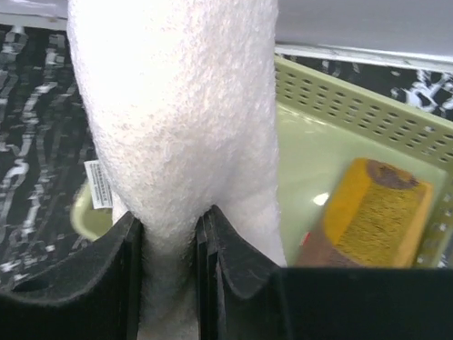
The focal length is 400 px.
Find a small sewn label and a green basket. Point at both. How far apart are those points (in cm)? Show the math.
Small sewn label: at (98, 199), depth: about 35.0 cm
Green basket: at (342, 124), depth: about 38.3 cm
Offset across the image: about 23.9 cm
Depth offset = 38.3 - 35.0 = 3.3 cm
Distance = sqrt(offset across the image^2 + depth offset^2) = sqrt(23.9^2 + 3.3^2) = 24.1 cm
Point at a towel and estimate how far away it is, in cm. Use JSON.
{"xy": [173, 7], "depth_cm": 10.2}
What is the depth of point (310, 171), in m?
0.390
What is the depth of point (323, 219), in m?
0.348
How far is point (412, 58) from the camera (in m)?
0.393
